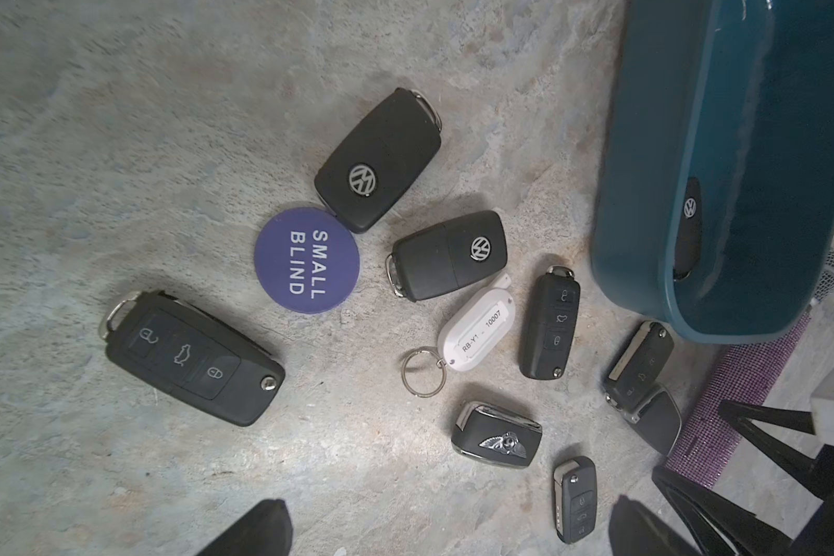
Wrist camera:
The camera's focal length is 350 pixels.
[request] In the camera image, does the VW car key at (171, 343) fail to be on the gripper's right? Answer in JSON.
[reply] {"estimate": "yes"}
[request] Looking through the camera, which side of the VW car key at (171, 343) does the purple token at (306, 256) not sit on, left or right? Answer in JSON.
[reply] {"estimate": "left"}
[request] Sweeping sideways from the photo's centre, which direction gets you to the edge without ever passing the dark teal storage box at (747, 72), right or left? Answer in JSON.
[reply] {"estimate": "left"}
